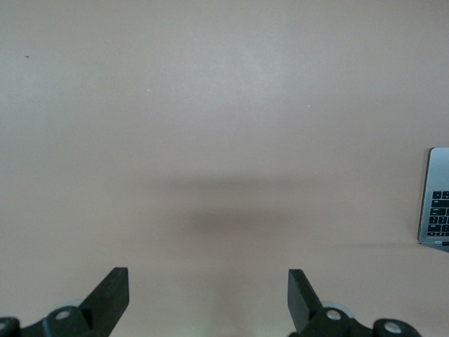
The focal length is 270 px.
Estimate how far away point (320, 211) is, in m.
0.588
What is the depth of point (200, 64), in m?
0.543
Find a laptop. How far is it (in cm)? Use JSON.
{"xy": [433, 222], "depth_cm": 57.7}
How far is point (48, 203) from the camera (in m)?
0.614
